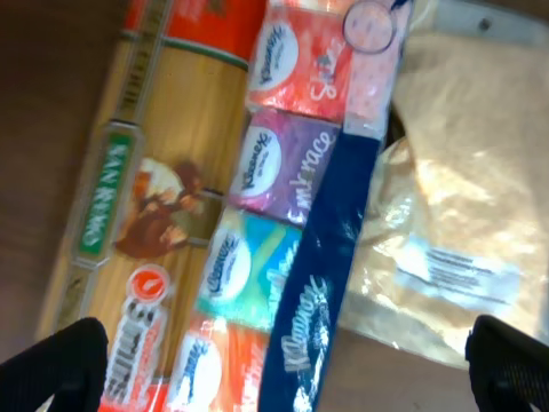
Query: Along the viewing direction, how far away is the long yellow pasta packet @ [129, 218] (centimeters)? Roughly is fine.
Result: 20
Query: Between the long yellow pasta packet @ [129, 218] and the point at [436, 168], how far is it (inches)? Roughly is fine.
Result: 7
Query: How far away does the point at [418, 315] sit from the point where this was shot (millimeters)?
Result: 223
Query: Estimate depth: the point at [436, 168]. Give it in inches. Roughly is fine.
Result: 9
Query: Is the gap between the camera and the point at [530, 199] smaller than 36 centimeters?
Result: Yes
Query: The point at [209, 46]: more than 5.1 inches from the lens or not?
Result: Yes
